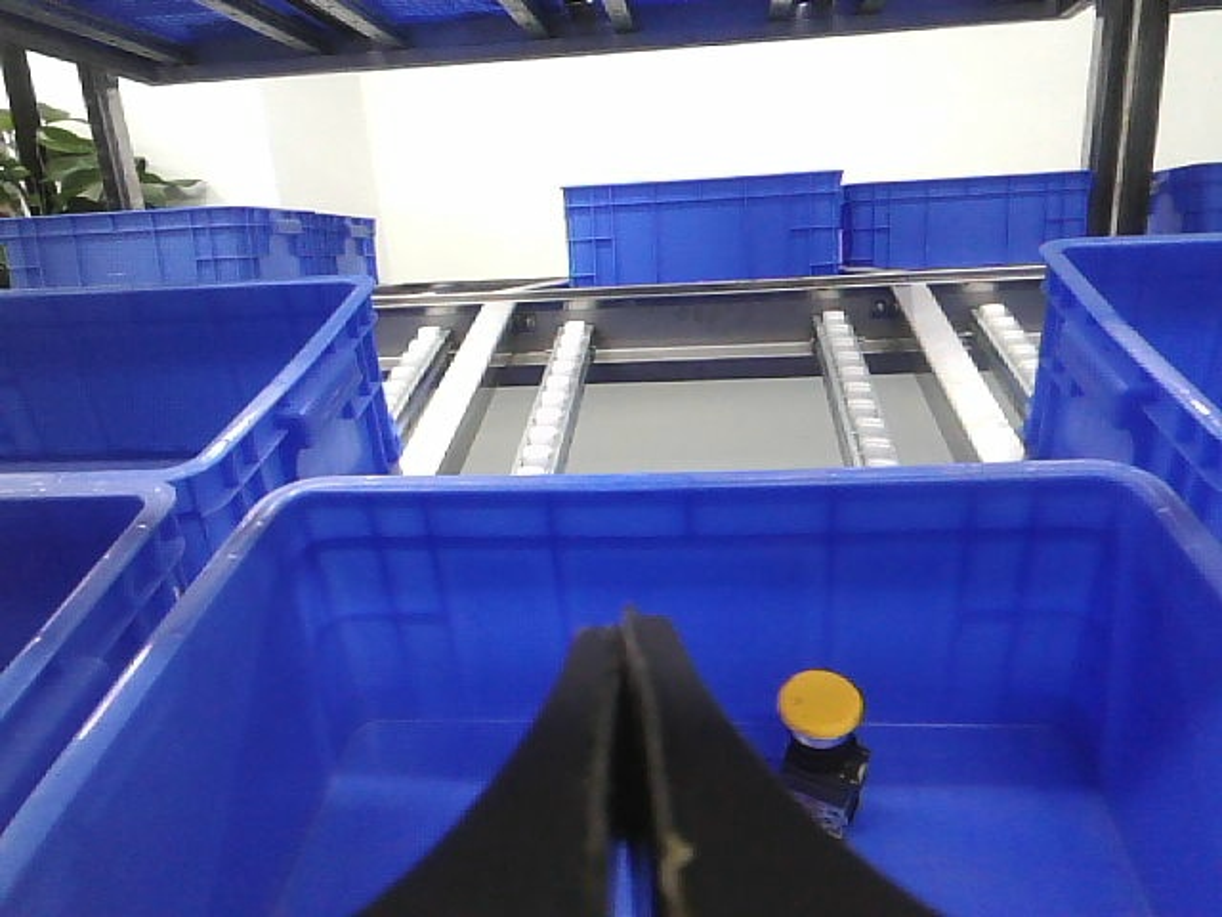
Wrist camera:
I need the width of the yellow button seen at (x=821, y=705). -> Roughly 3.7 centimeters.
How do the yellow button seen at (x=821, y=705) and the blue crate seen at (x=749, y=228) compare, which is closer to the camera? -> The yellow button is closest.
